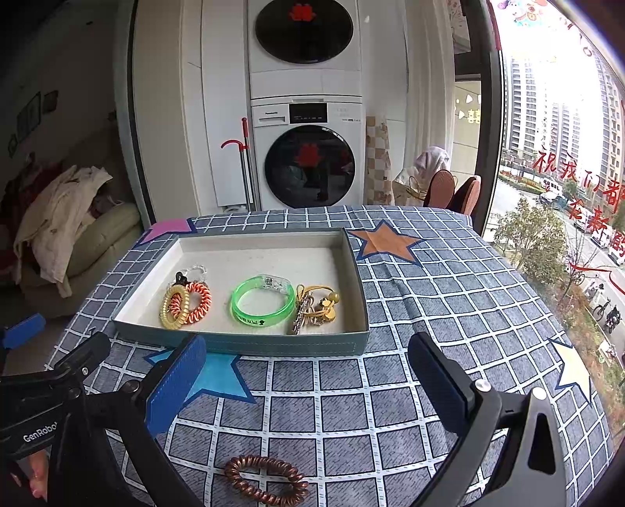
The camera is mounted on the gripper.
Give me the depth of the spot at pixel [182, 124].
Around 31.7in.
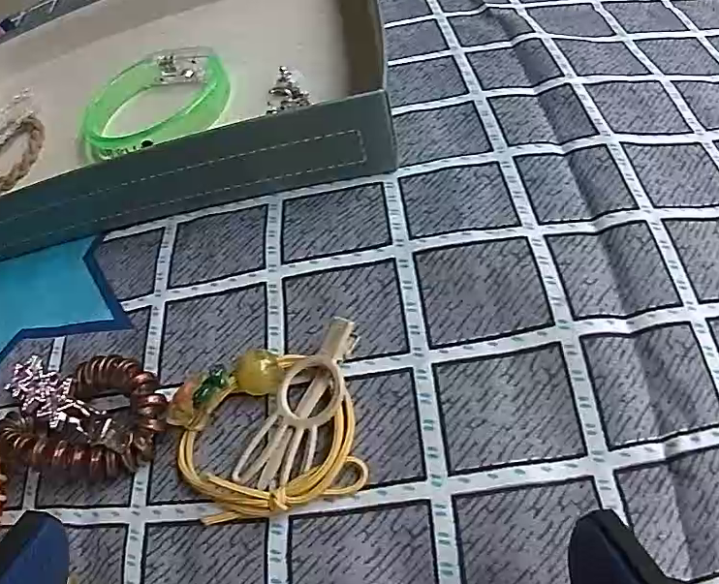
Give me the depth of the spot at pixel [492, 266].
Around 7.2in.
